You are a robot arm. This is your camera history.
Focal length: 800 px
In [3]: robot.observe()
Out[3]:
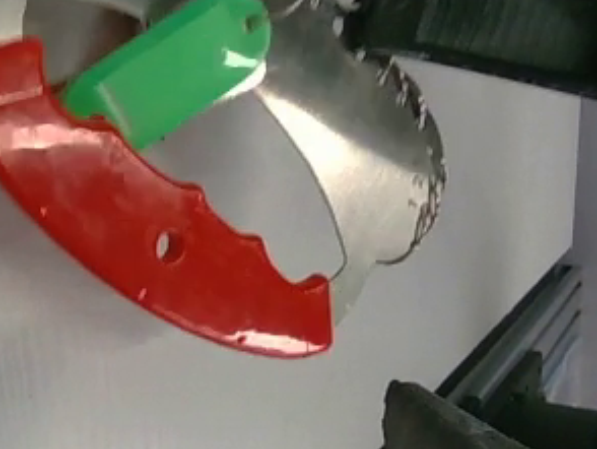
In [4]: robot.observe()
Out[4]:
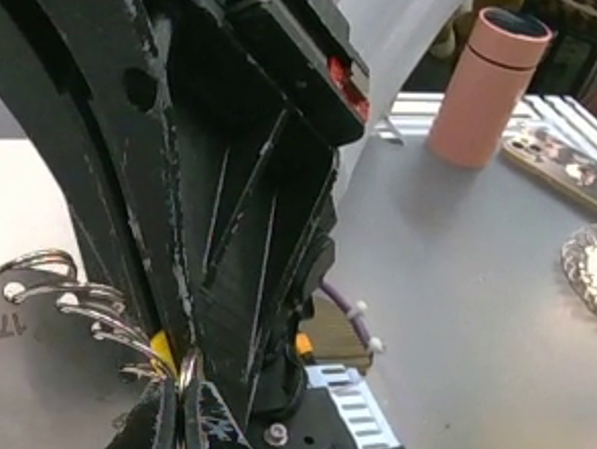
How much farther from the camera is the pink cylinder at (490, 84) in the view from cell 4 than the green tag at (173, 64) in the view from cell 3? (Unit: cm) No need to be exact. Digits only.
55
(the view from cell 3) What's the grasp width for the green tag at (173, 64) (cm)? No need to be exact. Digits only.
2
